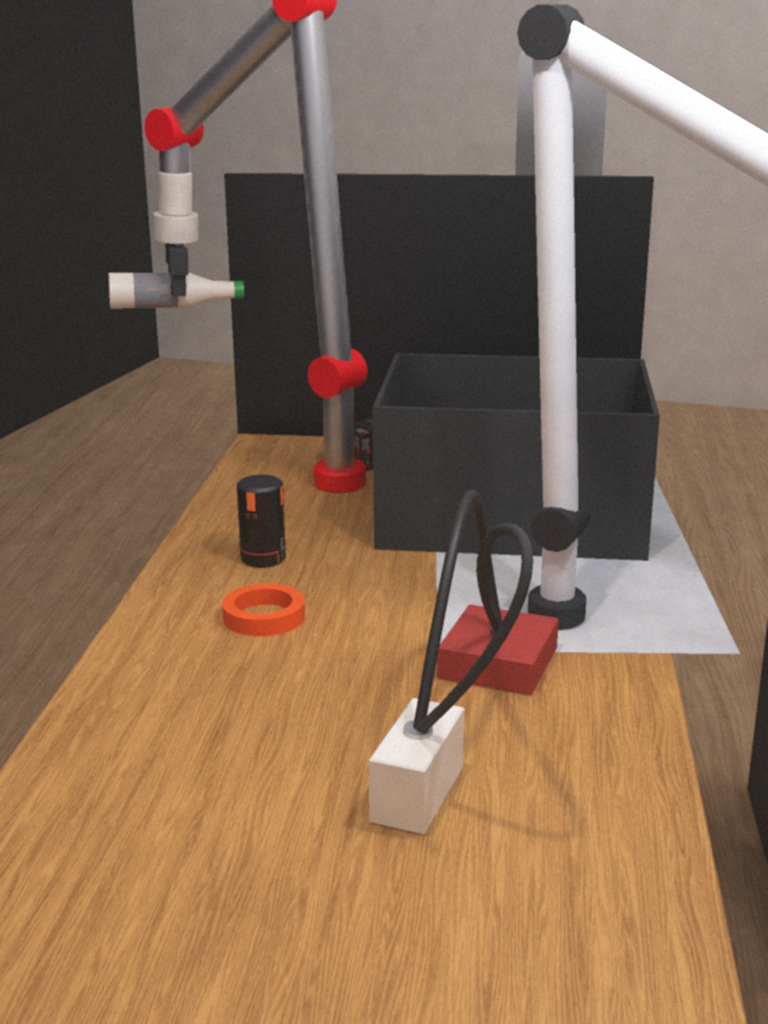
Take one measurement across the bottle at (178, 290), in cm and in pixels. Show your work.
Real span ≈ 23.1 cm
Endpoints: (109, 290), (243, 290)
Apparent span = 243 − 109 = 134 px
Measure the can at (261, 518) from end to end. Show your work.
Real span ≈ 13.3 cm
Endpoints: (259, 474), (264, 567)
Apparent span = √((264 − 259)² + (567 − 474)²) = 93 px
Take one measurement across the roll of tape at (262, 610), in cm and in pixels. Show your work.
Real span ≈ 10.5 cm
Endpoints: (223, 610), (304, 610)
Apparent span = 304 − 223 = 81 px
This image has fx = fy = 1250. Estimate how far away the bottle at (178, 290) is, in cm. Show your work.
Depth = focal length × real span ÷ apparent span = 1250 × 23.1 ÷ 134 = 215.5 cm
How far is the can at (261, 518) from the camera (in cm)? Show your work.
Depth = focal length × real span ÷ apparent span = 1250 × 13.3 ÷ 93 = 178.8 cm
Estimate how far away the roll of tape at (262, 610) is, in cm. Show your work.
Depth = focal length × real span ÷ apparent span = 1250 × 10.5 ÷ 81 = 162.0 cm
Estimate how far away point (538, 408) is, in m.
2.051
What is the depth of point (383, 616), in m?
1.656
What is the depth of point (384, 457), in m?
1.802
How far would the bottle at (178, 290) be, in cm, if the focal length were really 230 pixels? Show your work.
Depth = focal length × real span ÷ apparent span = 230 × 23.1 ÷ 134 = 39.6 cm
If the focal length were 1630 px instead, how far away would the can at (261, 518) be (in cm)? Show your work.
Depth = focal length × real span ÷ apparent span = 1630 × 13.3 ÷ 93 = 233.1 cm
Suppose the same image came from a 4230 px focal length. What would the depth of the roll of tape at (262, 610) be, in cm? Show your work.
Depth = focal length × real span ÷ apparent span = 4230 × 10.5 ÷ 81 = 548.3 cm
